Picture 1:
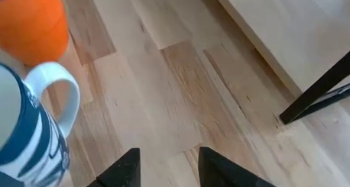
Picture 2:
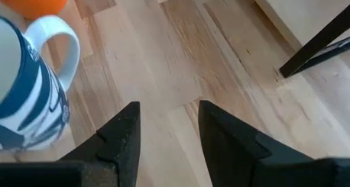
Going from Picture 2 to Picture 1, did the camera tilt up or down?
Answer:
up
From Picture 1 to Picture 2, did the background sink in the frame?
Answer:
no
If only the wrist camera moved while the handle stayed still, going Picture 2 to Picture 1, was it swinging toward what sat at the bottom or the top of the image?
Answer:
the top
